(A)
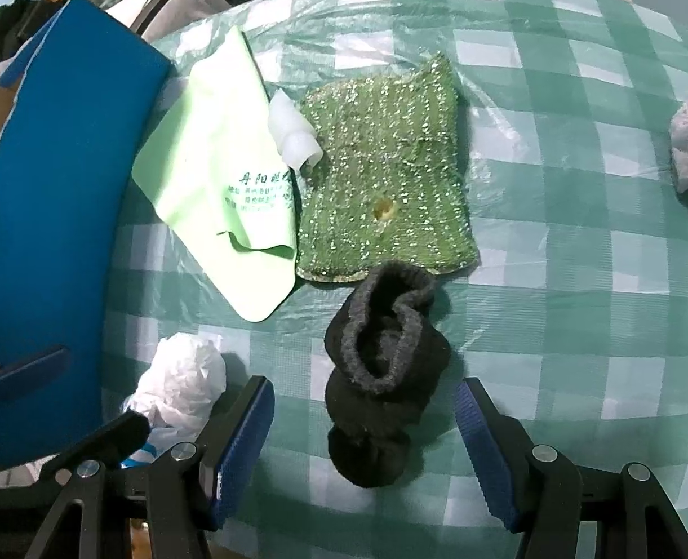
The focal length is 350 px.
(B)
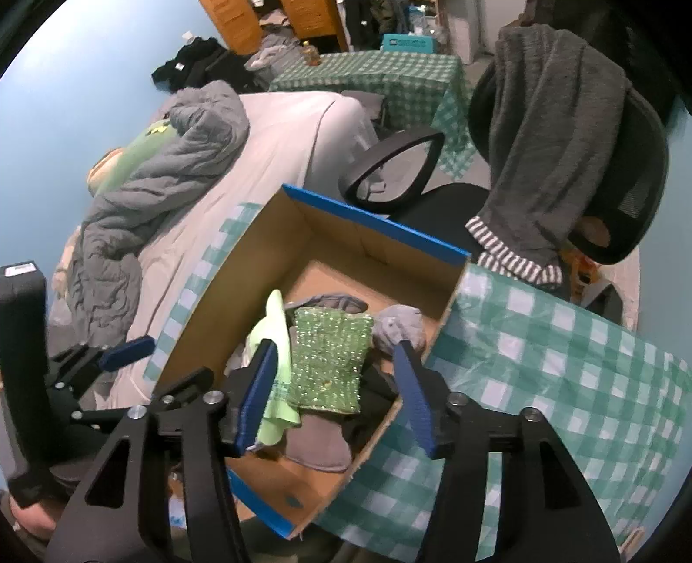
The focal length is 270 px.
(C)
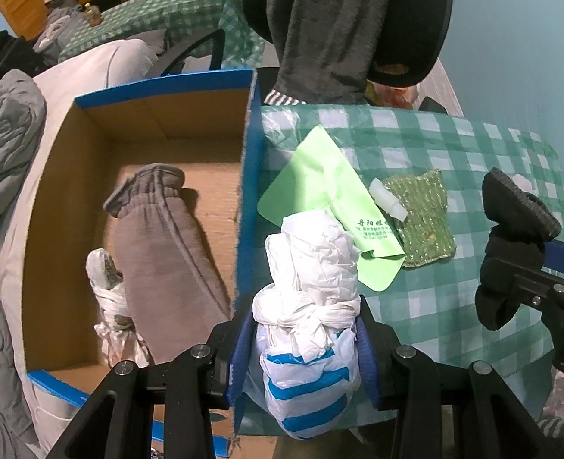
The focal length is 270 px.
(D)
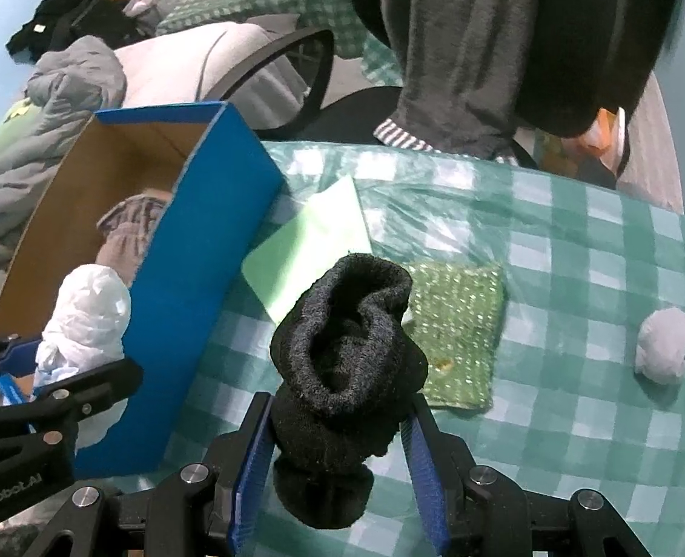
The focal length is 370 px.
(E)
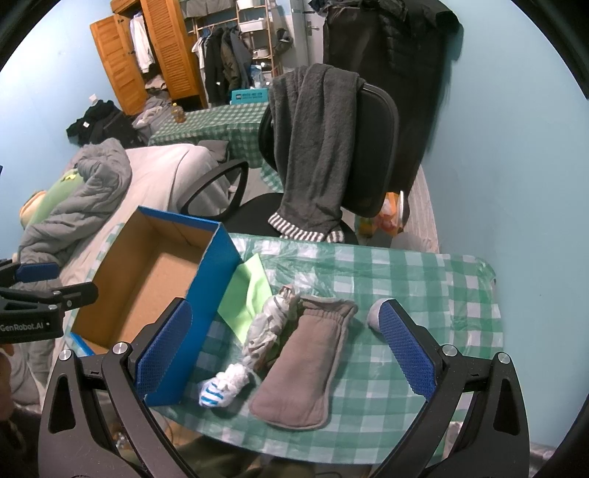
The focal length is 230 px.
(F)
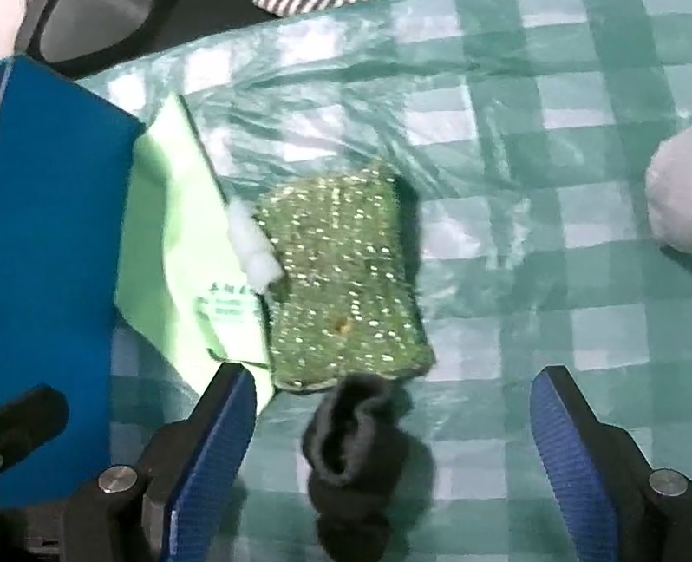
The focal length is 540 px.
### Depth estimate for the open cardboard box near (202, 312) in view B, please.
approx. 0.274 meters

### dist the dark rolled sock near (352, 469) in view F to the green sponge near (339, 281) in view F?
approx. 0.089 meters

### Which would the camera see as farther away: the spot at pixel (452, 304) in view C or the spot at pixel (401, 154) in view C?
the spot at pixel (401, 154) in view C

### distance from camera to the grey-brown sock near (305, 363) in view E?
approx. 0.255 meters

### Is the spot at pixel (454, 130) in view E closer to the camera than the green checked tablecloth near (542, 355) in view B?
no

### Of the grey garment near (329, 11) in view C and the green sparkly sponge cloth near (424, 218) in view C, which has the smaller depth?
the green sparkly sponge cloth

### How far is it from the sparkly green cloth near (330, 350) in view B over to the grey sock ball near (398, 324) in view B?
approx. 0.073 meters

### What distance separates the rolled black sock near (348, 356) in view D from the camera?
approx. 0.095 meters

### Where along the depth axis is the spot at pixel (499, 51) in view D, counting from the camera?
approx. 0.423 meters

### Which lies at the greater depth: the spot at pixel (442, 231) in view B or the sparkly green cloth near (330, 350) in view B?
the spot at pixel (442, 231) in view B

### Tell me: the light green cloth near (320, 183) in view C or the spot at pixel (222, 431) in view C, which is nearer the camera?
the spot at pixel (222, 431) in view C

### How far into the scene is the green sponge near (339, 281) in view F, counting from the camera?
approx. 0.254 meters

